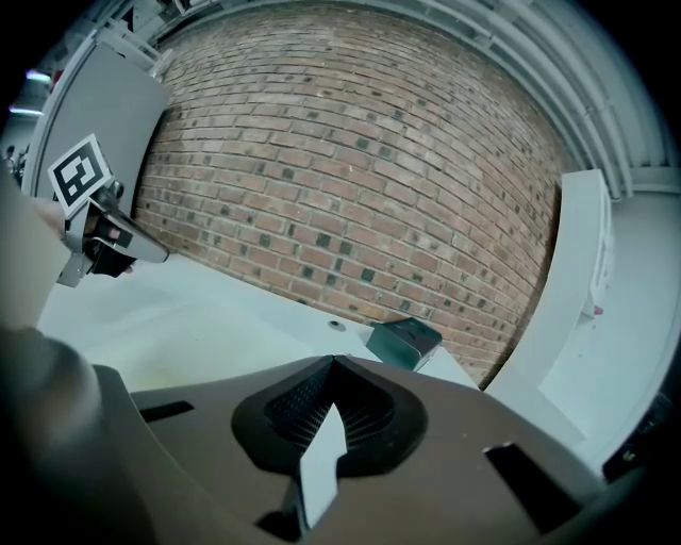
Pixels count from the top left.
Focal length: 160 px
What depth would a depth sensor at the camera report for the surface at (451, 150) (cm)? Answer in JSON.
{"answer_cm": 44.5}
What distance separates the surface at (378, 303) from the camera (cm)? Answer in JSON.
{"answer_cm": 57.0}
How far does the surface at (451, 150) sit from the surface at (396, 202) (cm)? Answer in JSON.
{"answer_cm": 33.5}
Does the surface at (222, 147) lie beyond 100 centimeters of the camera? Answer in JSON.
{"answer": false}
